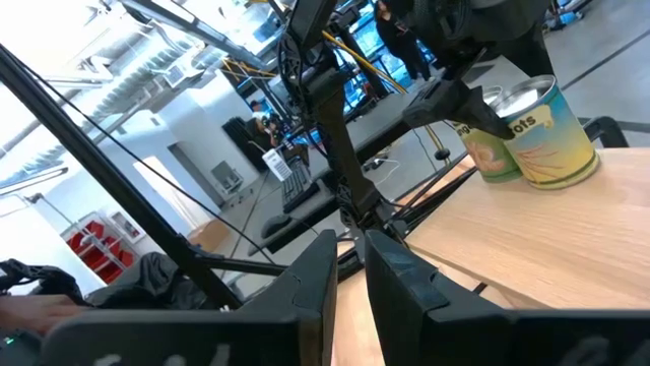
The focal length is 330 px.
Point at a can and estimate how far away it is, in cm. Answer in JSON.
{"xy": [551, 150], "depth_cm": 32.7}
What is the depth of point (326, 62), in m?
0.517
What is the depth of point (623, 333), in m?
0.035
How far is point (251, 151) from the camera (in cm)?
501.2
